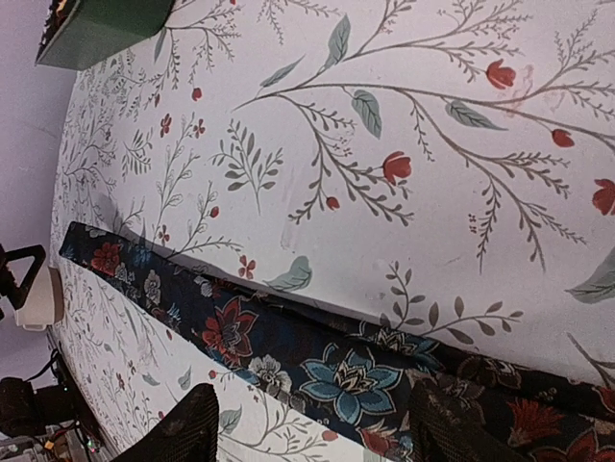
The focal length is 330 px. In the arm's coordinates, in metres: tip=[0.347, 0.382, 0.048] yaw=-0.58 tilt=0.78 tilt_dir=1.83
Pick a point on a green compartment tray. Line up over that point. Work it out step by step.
Green compartment tray: at (101, 28)
Spot straight below the gripper: (353, 371)
Offset right in the picture: about -0.201 m
Offset up in the picture: about 0.233 m
Picture right, in the arm's axes = (cos(yaw), sin(yaw)) = (cos(-0.58), sin(-0.58)) = (0.836, -0.548)
Picture up, in the arm's axes = (-sin(yaw), cos(yaw)) = (0.548, 0.836)
Move = offset right * picture right + offset up * picture up = -0.201 * (0.836, -0.548) + 0.233 * (0.548, 0.836) = (-0.040, 0.305) m
Target = tip + move = (0.347, 0.382) + (-0.040, 0.305) = (0.307, 0.687) m
Distance to move = sqrt((-0.040)^2 + 0.305^2) = 0.308 m
Lined up already (within 0.02 m)? 0.308 >= 0.02, so no
